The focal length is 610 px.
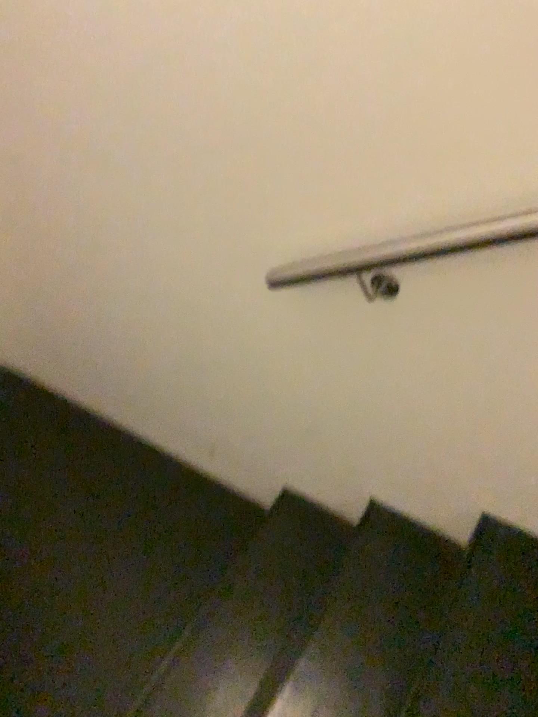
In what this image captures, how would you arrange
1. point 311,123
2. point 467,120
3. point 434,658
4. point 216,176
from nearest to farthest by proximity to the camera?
point 467,120 → point 311,123 → point 216,176 → point 434,658

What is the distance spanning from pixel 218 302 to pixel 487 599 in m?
0.90

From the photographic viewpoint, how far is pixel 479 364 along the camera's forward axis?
1150mm

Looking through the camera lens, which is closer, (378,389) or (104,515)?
(378,389)

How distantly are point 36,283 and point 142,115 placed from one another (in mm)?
813

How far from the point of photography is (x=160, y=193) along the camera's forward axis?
1334 millimetres

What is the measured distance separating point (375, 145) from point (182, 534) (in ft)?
4.67

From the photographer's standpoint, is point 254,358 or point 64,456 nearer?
point 254,358

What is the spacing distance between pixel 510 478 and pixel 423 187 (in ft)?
2.18

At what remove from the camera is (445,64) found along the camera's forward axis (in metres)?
0.89

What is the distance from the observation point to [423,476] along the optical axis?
143 centimetres

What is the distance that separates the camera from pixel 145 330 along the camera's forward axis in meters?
1.68

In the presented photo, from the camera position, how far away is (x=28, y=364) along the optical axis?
226cm

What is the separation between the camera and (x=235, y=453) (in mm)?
1819

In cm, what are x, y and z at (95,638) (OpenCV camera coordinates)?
(-49, 82, 172)

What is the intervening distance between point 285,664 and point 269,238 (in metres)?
1.00

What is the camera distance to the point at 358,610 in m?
1.46

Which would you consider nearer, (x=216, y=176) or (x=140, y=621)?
(x=216, y=176)

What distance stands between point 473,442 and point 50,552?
4.48ft

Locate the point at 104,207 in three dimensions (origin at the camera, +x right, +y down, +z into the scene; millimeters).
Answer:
(-398, -348, 1466)

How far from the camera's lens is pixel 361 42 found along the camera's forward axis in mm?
951

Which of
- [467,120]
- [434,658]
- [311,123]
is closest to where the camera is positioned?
[467,120]

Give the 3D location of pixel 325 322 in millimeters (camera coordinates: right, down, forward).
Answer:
(123, -62, 1303)
